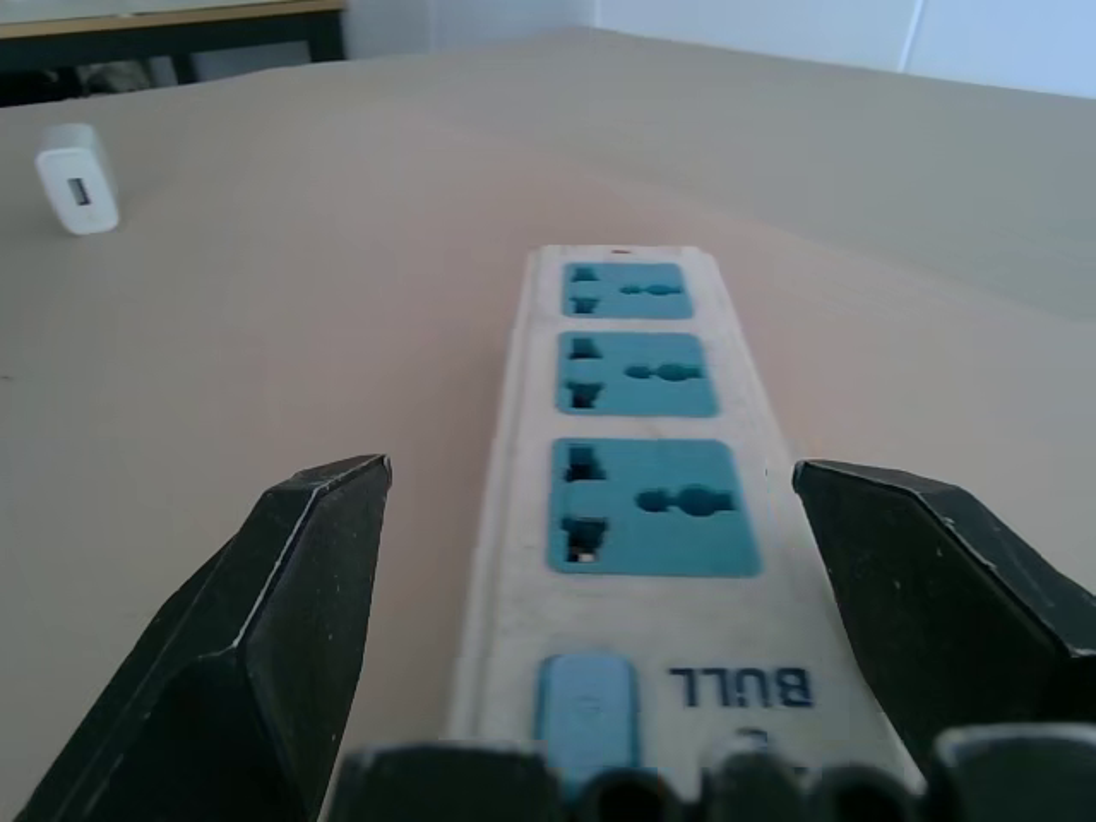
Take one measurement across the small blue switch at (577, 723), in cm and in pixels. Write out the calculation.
True span ≈ 1.2 cm
Opposite edges: (534, 726), (637, 721)
Span in the image = √((637 − 534)² + (726 − 721)²) = 103 px
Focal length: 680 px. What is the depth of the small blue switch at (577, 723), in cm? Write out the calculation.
Distance from the camera = focal length × true span ÷ span in the image = 680 × 1.2 ÷ 103 = 7.9 cm
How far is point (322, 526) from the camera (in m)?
0.076
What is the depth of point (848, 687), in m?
0.082
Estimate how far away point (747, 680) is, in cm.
8.3
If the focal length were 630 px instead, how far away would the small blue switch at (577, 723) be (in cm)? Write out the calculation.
Distance from the camera = focal length × true span ÷ span in the image = 630 × 1.2 ÷ 103 = 7.3 cm
